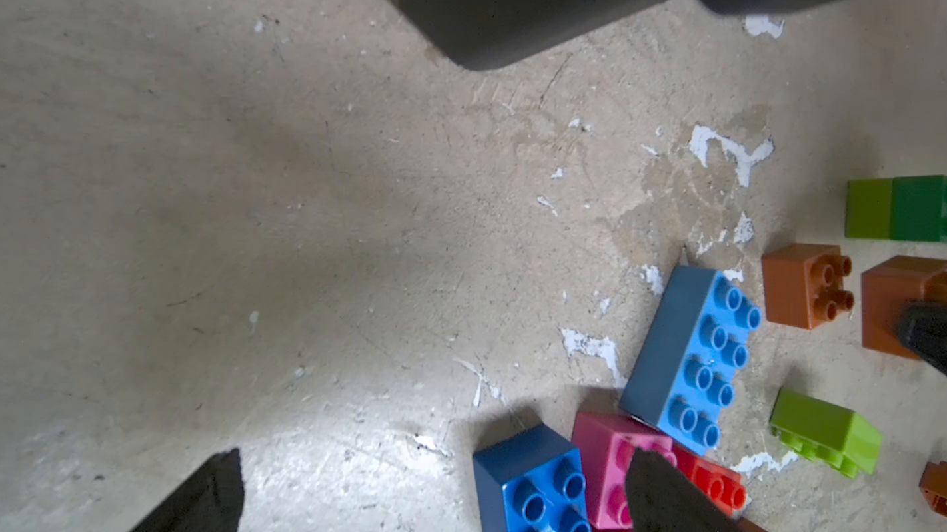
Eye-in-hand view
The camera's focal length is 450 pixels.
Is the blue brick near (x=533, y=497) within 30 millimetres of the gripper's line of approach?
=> No
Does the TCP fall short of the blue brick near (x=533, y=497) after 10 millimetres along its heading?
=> Yes
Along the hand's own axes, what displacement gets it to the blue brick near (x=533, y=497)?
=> 29 millimetres to the right, 46 millimetres down, 27 millimetres forward
